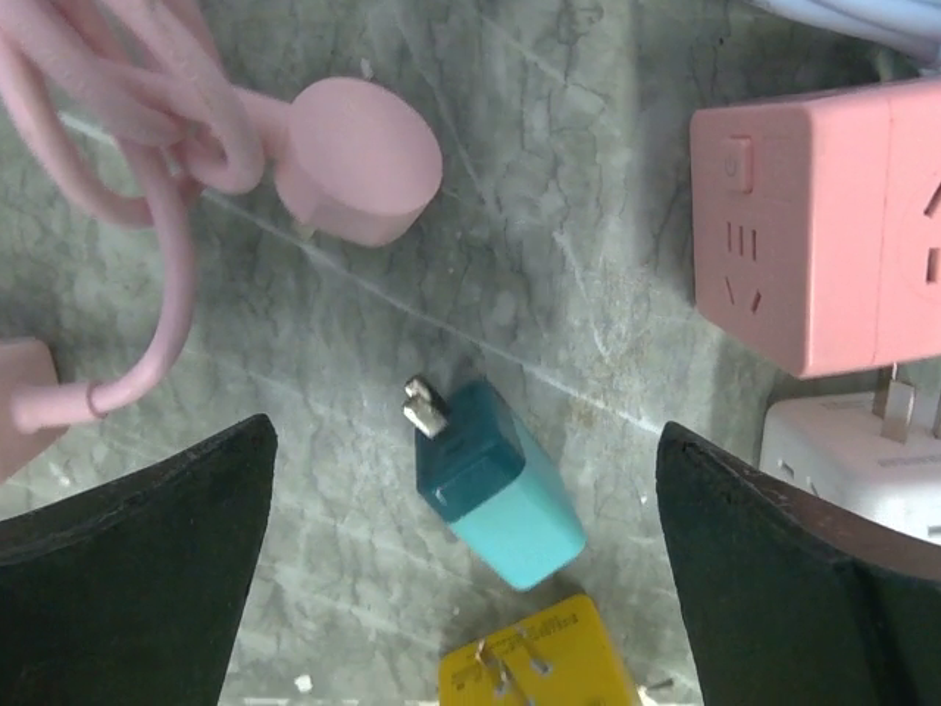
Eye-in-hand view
<question>what sideways move puts the gripper in line with the teal plug seen at <500, 499>?</question>
<answer>right 0.3 inches</answer>
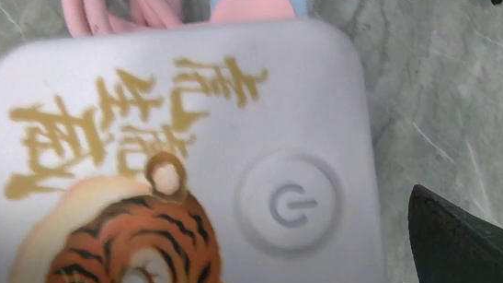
<question>what sideways move puts the gripper in line with the white tiger-printed cube seen at <174, 196>?</question>
<answer>left 0.4 inches</answer>
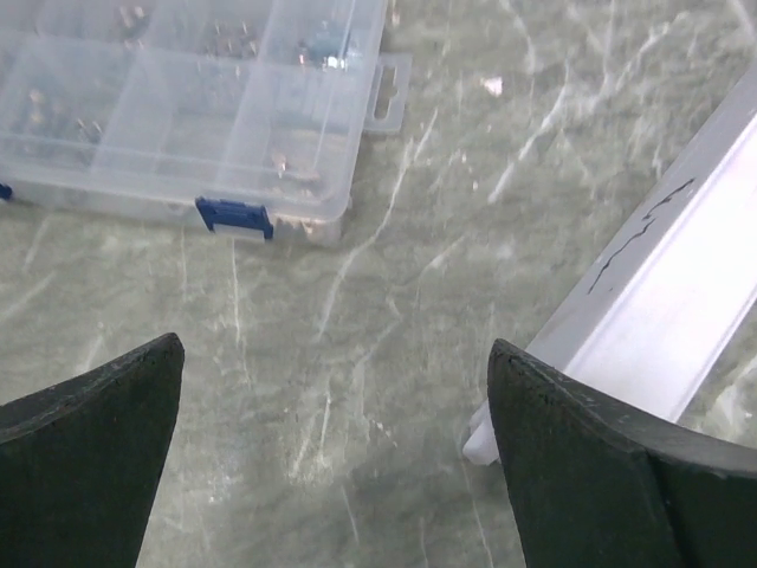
<question>what sideways move puts the gripper in line with the long white power strip seen at <684, 272>?</question>
<answer>right 3.9 inches</answer>
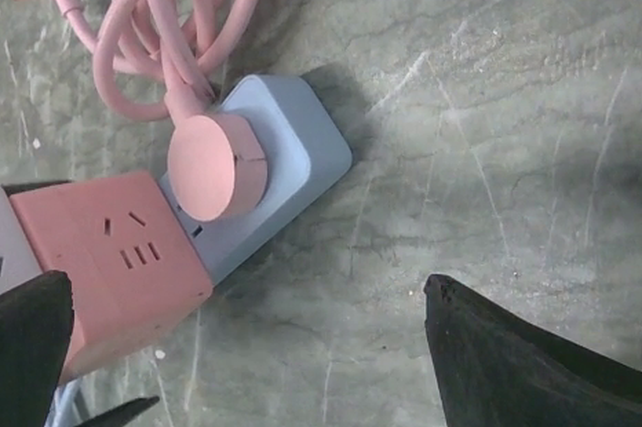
<question>what sideways move puts the gripper in line with the pink cube seen at <117, 258>?</question>
<answer>left 1.9 inches</answer>
